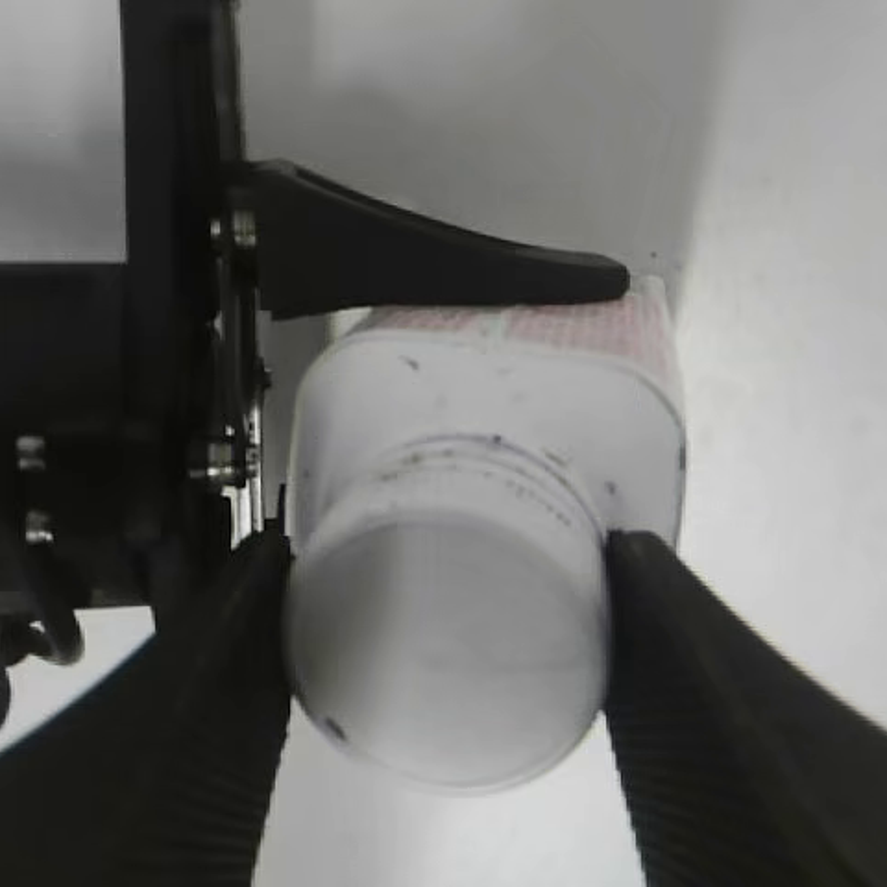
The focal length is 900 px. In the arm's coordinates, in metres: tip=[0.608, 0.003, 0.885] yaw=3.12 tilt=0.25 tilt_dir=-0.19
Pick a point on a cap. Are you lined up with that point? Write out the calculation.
Cap: pixel (446, 647)
Spot straight below the gripper: (452, 599)
Error right in the picture: about 0.004 m
Error up in the picture: about 0.007 m (measured in the arm's xy plane; from this camera angle, the point appears below the landing spot)
Picture right, in the arm's axes = (cos(yaw), sin(yaw)) = (cos(3.12), sin(3.12)) = (-1.000, 0.022)
Picture up, in the arm's axes = (-sin(yaw), cos(yaw)) = (-0.022, -1.000)
Move = error right * picture right + error up * picture up = 0.004 * (-1.000, 0.022) + 0.007 * (-0.022, -1.000) = (-0.004, -0.007) m
Goal = tip + move = (0.608, 0.003) + (-0.004, -0.007) = (0.604, -0.004) m
Length of the move = sqrt((-0.004)^2 + (-0.007)^2) = 0.008 m
Lined up (within 0.02 m)? 0.008 < 0.02, so yes
